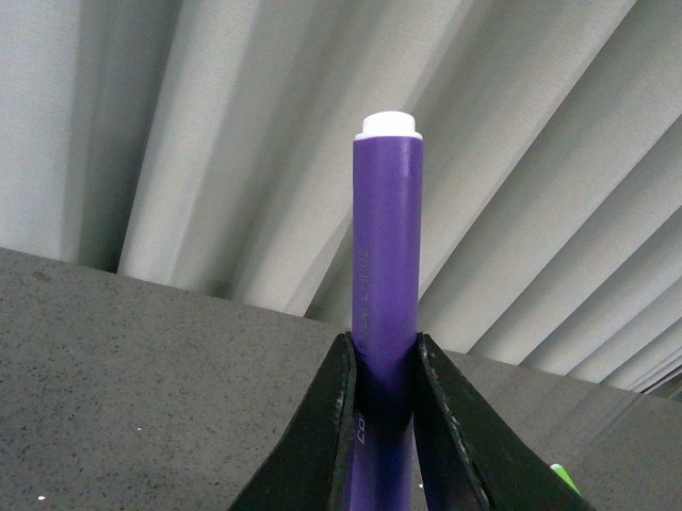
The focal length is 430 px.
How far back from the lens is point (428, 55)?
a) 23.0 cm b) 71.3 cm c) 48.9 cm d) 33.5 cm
d) 33.5 cm

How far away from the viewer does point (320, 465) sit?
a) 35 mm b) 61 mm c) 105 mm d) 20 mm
b) 61 mm

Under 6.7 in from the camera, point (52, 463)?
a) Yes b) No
b) No

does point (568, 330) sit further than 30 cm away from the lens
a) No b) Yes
b) Yes

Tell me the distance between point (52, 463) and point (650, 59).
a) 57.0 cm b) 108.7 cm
a) 57.0 cm

